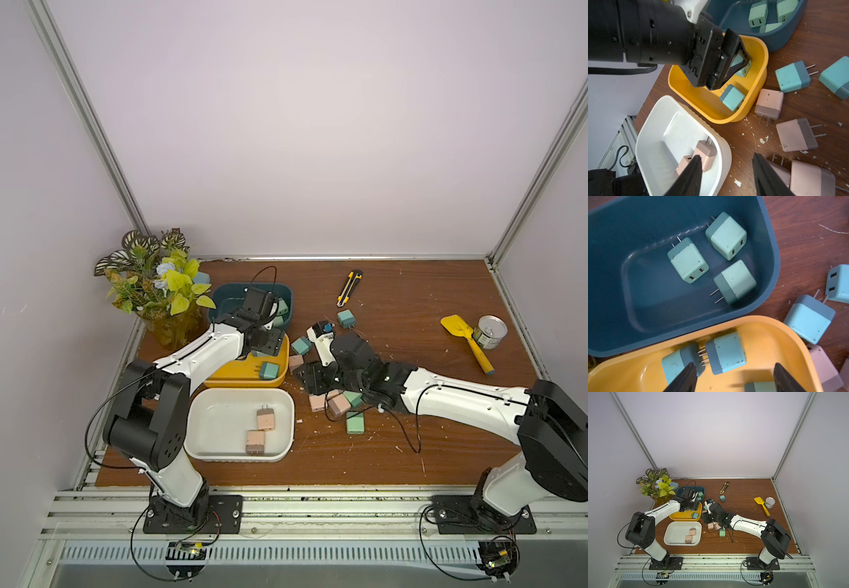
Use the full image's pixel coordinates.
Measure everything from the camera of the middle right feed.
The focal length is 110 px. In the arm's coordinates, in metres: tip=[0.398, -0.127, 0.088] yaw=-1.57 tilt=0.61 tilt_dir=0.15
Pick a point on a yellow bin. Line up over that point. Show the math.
Yellow bin: at (771, 340)
Where the gripper would land: (736, 349)
Gap right in the image ~ 0.048 m
Gap up in the image ~ 0.008 m
Image right, in the arm's axes = (cos(yaw), sin(yaw)) = (cos(-1.57), sin(-1.57)) = (0.001, -1.000)
Image up, in the arm's axes = (-sin(yaw), cos(yaw)) = (1.000, 0.001)
Move = gap right * image right + gap up * image up = 0.048 * (0.001, -1.000) + 0.008 * (1.000, 0.001) = (0.008, -0.048) m
Goal = tip + move = (0.398, -0.127) + (0.008, -0.048) = (0.406, -0.175) m
Length of the move = sqrt(0.008**2 + (-0.048)**2) = 0.049 m
Already lined up (within 0.02 m)? 0.049 >= 0.02, so no
